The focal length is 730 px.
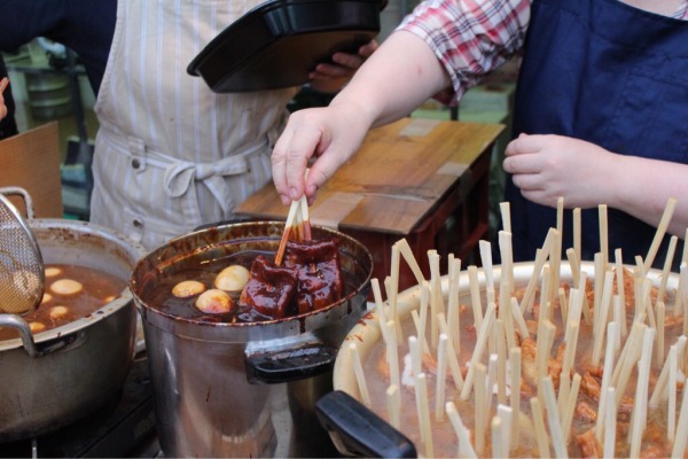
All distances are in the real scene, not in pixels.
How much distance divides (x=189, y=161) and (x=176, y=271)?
82 centimetres

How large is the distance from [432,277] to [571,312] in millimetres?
184

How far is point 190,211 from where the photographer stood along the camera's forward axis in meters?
1.98

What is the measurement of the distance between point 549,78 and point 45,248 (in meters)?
1.09

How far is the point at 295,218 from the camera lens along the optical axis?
45.4 inches

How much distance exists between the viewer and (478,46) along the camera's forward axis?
1511 mm

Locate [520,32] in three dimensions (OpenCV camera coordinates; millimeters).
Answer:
(372, -416, 1552)

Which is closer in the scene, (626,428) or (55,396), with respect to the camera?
(626,428)

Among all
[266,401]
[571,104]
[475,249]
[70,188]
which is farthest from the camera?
[70,188]

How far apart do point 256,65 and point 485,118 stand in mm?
1960

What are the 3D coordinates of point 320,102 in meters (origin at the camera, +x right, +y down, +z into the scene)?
(-0.11, -0.58, 3.35)

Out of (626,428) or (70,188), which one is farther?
(70,188)

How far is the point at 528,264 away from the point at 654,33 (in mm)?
541

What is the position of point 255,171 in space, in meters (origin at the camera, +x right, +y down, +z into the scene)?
(-0.25, -0.16, 2.03)

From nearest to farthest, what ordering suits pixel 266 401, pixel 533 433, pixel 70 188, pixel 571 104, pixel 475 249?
1. pixel 533 433
2. pixel 266 401
3. pixel 571 104
4. pixel 475 249
5. pixel 70 188

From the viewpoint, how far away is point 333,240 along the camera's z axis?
115cm

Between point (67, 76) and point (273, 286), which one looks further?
point (67, 76)

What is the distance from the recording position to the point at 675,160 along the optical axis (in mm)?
1330

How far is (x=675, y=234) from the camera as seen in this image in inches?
48.8

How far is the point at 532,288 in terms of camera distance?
1034 mm

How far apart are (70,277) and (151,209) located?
55 cm

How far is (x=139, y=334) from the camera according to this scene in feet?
4.79

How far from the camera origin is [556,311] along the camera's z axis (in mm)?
1061
